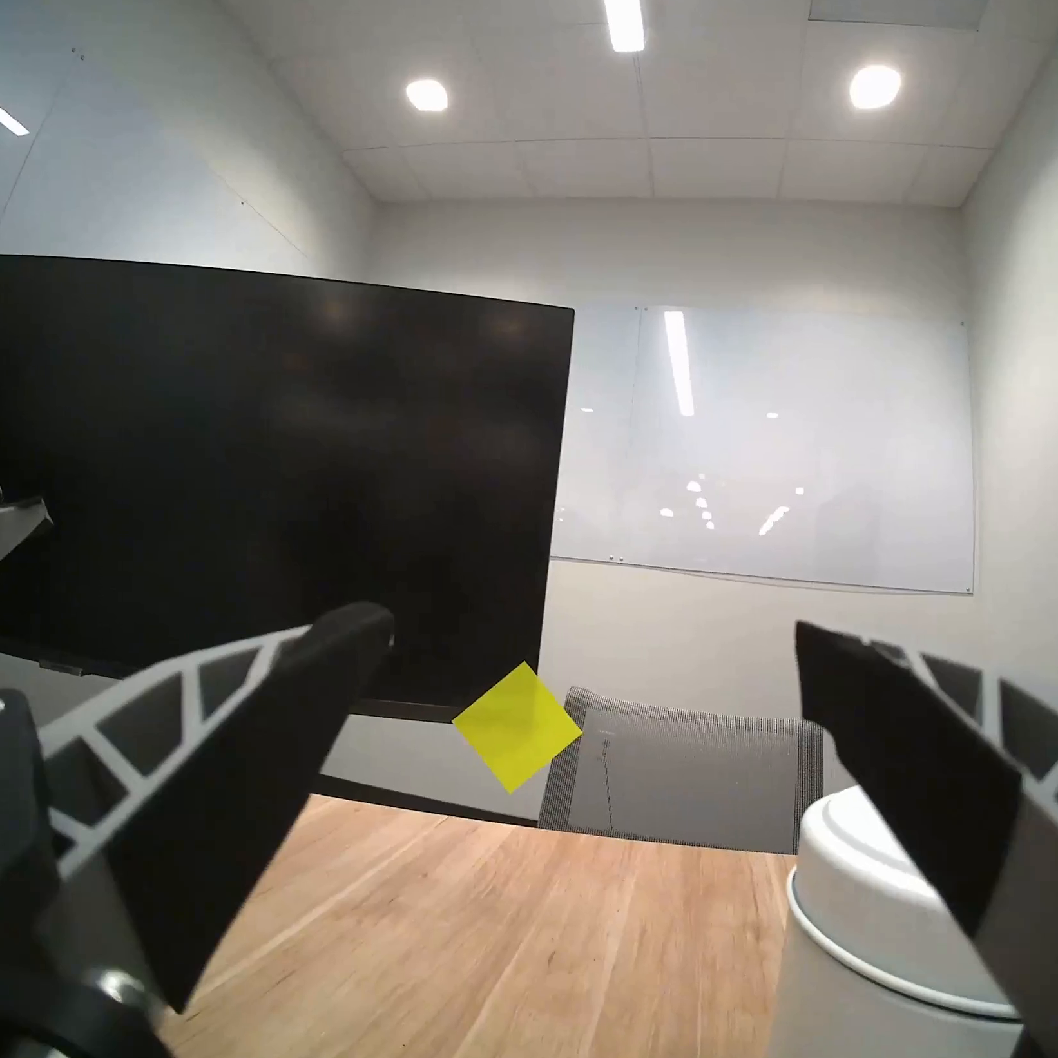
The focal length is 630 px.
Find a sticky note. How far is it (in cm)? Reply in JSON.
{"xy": [519, 729], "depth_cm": 49.9}
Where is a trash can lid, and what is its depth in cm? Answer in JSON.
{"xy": [863, 897], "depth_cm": 17.8}
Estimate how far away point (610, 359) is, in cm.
300.2
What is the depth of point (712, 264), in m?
3.024
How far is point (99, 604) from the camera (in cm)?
46.7
